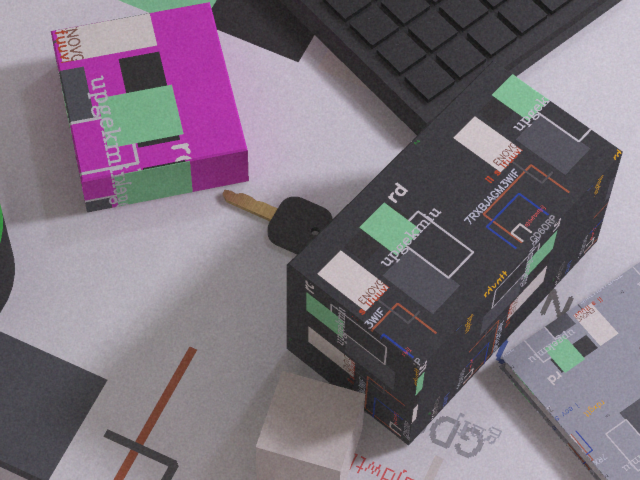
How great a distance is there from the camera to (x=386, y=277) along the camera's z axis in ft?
2.408

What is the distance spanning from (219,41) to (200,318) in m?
0.128

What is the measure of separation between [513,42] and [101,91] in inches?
7.41

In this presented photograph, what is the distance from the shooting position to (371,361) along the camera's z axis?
744 millimetres

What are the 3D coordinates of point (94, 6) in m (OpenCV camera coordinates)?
(-0.105, -0.109, 0.888)

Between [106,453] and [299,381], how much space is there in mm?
88

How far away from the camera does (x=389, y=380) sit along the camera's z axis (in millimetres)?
745

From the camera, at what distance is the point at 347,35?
0.864m

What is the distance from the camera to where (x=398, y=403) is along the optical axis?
755mm

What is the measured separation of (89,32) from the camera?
84.7 cm

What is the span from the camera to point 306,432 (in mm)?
746

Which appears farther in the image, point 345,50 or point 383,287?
point 345,50

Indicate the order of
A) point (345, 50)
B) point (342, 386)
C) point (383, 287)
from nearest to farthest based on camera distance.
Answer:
point (383, 287) < point (342, 386) < point (345, 50)

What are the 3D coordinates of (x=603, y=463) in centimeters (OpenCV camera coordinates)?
(11.4, 9.0, 76.7)

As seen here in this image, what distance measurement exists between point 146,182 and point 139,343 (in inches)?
2.81

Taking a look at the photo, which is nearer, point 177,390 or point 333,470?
point 333,470

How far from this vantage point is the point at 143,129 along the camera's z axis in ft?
2.698
